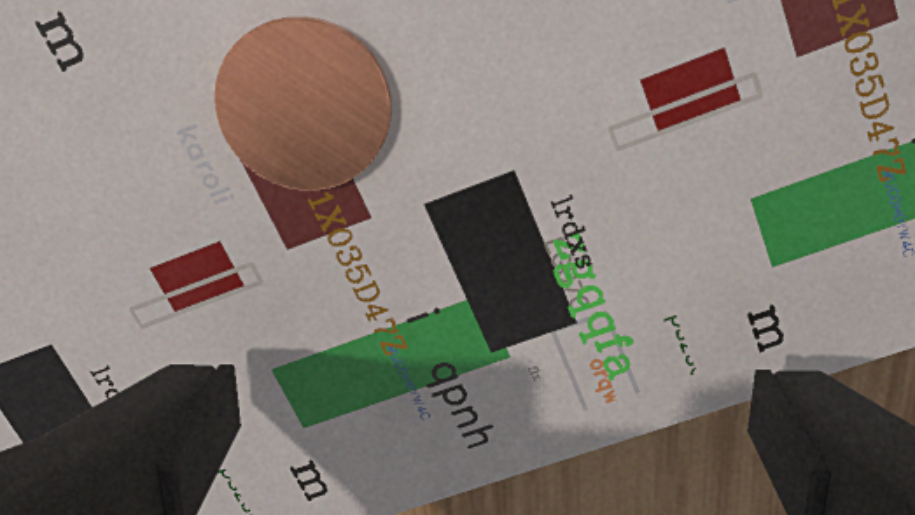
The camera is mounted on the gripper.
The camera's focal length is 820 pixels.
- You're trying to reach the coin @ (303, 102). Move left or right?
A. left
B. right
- A
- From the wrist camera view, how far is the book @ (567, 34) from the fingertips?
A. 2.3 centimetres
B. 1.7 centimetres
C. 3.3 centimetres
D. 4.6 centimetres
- D
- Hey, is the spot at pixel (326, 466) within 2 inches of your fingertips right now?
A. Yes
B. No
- A
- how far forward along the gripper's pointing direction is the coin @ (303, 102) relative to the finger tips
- 0.8 centimetres
